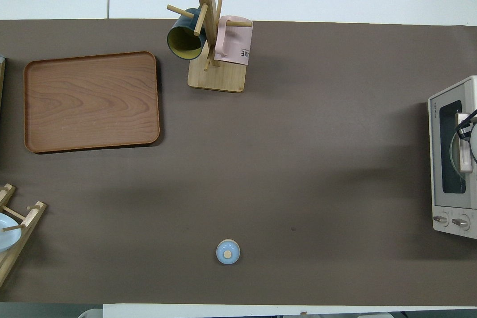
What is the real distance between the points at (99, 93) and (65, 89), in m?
0.100
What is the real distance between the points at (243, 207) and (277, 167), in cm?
14.5
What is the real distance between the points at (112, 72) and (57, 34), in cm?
19.9
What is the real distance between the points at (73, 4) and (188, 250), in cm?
78.8
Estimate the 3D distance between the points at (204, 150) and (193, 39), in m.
0.289
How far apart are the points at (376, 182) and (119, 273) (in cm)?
74.6
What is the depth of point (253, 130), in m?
0.861
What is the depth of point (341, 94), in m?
0.876
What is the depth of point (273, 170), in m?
0.850
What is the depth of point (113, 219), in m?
0.836
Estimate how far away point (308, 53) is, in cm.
88.2
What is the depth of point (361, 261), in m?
0.832
